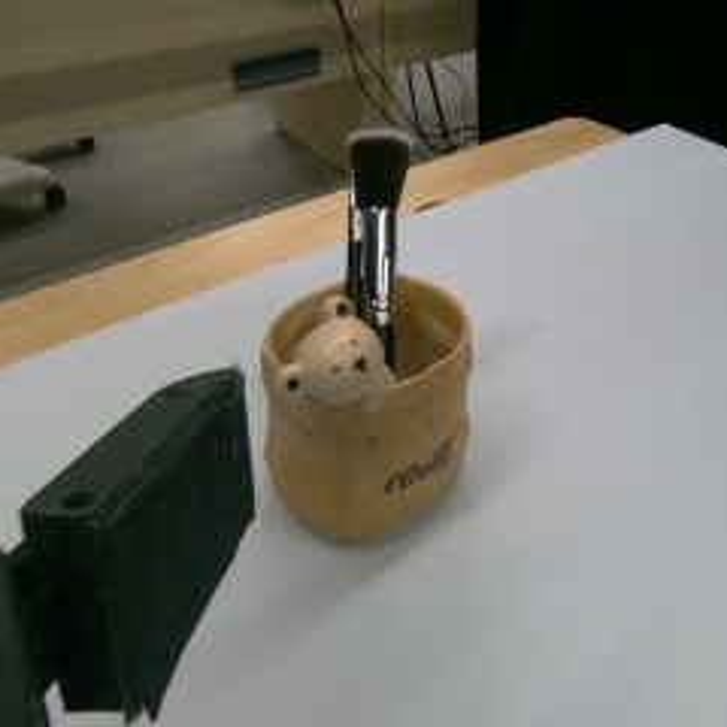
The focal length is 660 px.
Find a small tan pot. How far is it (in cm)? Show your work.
Pixel: (361, 468)
Edge pixels: (271, 408), (464, 408)
Size in the image = 464 − 271 = 193 px
Real size ≈ 7.2 cm
Depth = focal length × real size / size in the image = 660 × 7.2 / 193 = 24.6 cm
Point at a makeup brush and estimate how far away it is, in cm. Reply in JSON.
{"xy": [380, 146], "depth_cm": 25.3}
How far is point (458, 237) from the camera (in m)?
0.445
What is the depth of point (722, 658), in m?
0.231
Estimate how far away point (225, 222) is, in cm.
168.5
